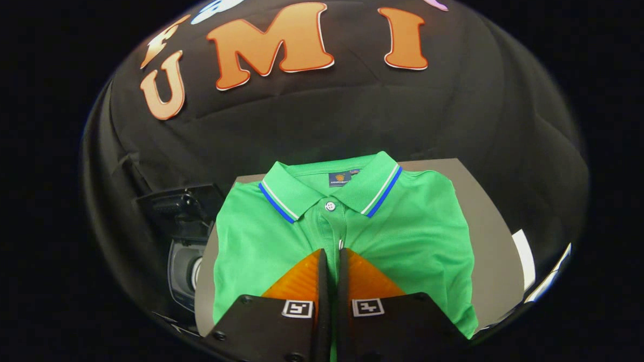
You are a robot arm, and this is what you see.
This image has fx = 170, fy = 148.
Question: Seen from the camera, which is farther off, the surface at (382, 60) or the surface at (266, 157)?
1. the surface at (266, 157) 2. the surface at (382, 60)
Answer: 1

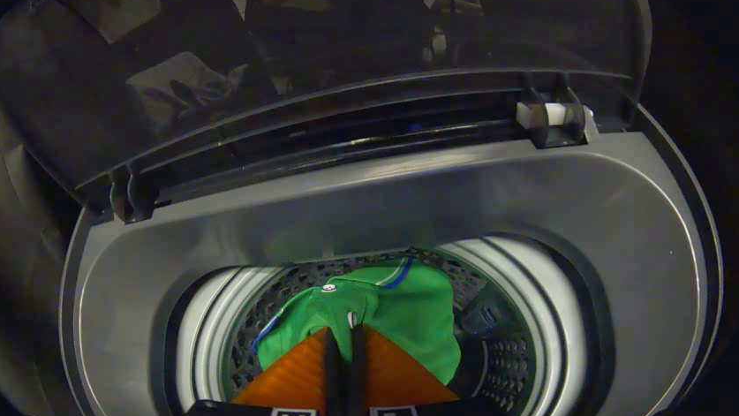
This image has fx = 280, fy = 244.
Question: Seen from the camera, which is farther off, the surface at (268, 400) or the surface at (298, 361)?
1. the surface at (298, 361) 2. the surface at (268, 400)
Answer: 1

